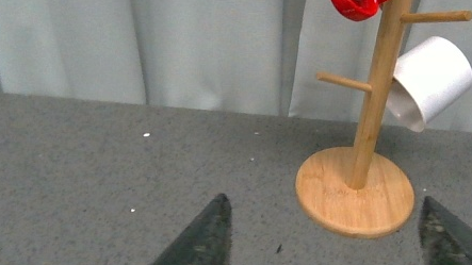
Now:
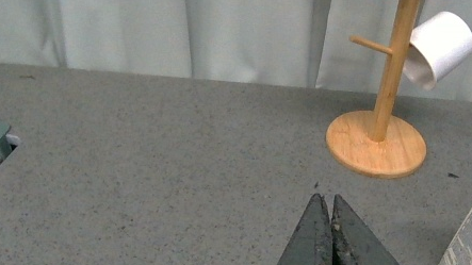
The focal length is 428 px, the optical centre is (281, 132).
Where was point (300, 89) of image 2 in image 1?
[271, 118]
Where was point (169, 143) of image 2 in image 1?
[107, 191]
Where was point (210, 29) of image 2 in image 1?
[164, 49]
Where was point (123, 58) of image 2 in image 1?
[64, 81]
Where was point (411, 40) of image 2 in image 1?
[395, 74]
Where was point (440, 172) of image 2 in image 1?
hidden
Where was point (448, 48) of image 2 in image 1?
[439, 85]
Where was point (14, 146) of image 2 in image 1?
out of view
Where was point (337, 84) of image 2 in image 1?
[313, 112]
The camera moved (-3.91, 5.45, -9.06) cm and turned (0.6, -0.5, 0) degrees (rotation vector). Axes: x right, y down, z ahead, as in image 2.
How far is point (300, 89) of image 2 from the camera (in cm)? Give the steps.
In image 1: (271, 118)
Lens distortion: small
Corrected for the turn = (271, 118) rotated by (-0.6, 0.5, 0) degrees = (275, 122)
Parallax in y = 122 − 89 = 33 px
Pixels from centre = 122 − 132 = -10 px
Depth = (focal length × move down − pixels from centre × move ahead) ÷ parallax = (428 × 5.45 − (-10) × (-9.06)) ÷ 33 = (2332.6 − 90.6) ÷ 33 = 2242 ÷ 33 = 67.9 cm
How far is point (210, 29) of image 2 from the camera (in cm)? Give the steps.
In image 1: (164, 49)
Lens distortion: small
Corrected for the turn = (164, 49) rotated by (-0.6, 0.5, 0) degrees = (168, 54)
Parallax in x = 168 − 210 = -42 px
Pixels from centre = 168 − 281 = -113 px
Depth = (focal length × move right − pixels from centre × move ahead) ÷ parallax = (428 × (-3.91) − (-113) × (-9.06)) ÷ (-42) = (-1673.48 − 1023.78) ÷ (-42) = -2697.26 ÷ (-42) = 64.2 cm
